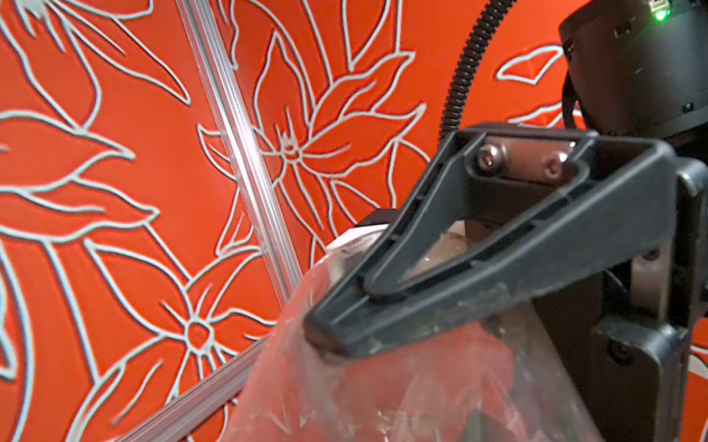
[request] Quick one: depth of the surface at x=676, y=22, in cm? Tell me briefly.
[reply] The camera sees the surface at x=676, y=22 at a depth of 12.9 cm.
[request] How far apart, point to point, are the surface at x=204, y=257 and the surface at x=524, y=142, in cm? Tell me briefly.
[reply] Measured in 3D, the distance from the surface at x=204, y=257 to the surface at x=524, y=142 is 56.2 cm.
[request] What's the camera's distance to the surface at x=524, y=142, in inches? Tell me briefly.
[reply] Measured from the camera, the surface at x=524, y=142 is 4.8 in away.
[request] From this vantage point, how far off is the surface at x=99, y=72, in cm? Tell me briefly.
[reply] The depth of the surface at x=99, y=72 is 56.3 cm.
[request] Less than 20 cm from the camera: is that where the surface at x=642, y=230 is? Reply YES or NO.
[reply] YES
